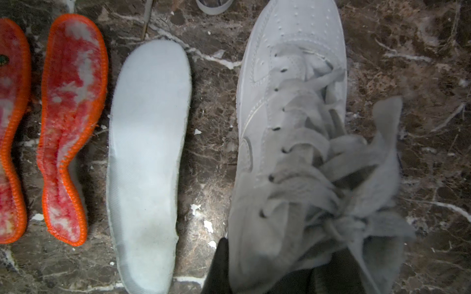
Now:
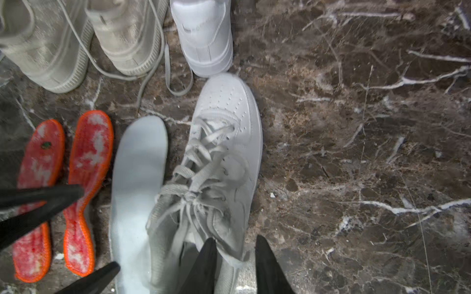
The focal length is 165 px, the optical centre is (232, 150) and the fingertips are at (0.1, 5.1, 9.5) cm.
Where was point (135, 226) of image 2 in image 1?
[142, 195]
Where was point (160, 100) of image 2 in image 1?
[181, 17]
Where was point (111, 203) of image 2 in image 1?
[109, 160]
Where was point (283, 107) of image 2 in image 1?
[363, 61]
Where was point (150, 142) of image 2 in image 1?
[167, 81]
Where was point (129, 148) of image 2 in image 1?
[135, 85]
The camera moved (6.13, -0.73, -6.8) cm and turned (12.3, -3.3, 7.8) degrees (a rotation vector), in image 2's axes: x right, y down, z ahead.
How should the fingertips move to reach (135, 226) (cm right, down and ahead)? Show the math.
Same point in image 1: (142, 195)
Lens distortion: small
With the camera's turn undone = (142, 195) rotated by (-12.3, 3.3, -7.8) degrees = (156, 246)
Shift in x = 156 - 135 = 21 px
Pixels from centre = 156 - 232 = -76 px
Depth = (focal length * move right - pixels from centre * move ahead) / shift = (165 * 6.13 - (-76) * (-6.8)) / 21 = (1011.45 - 516.8) / 21 = 494.65 / 21 = 23.6 cm
Right of the camera ~ -14.0 cm
Down from the camera ~ 10.1 cm
Offset = (right, down, depth) - fingertips = (-14.0, 10.1, 23.6) - (0.1, 5.1, 9.5) = (-14.1, 5.0, 14.1) cm
Between the fingers? no
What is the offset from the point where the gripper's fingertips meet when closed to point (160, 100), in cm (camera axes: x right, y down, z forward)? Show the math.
Same point in image 1: (181, 17)
Lens distortion: small, but non-square pixels can throw off triangulation
Depth ~ 27.9 cm
Right of the camera ~ -12.2 cm
Down from the camera ~ -8.0 cm
Offset = (right, down, depth) - fingertips = (-12.2, -8.0, 27.9) - (0.1, 5.1, 9.5) = (-12.3, -13.1, 18.4) cm
Between the fingers? no
